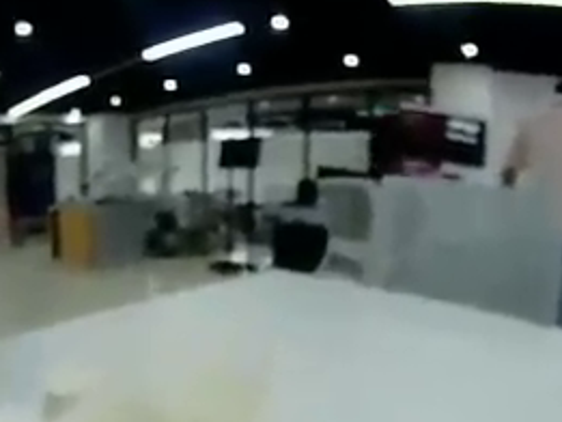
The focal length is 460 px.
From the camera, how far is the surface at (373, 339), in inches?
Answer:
25.6 inches
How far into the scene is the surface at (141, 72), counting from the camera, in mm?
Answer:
5689 millimetres
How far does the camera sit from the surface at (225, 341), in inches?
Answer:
23.8 inches
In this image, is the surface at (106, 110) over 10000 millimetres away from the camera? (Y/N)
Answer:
N
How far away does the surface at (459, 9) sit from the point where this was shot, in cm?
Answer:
396.8 centimetres
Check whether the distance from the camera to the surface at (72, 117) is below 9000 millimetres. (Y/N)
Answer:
Y
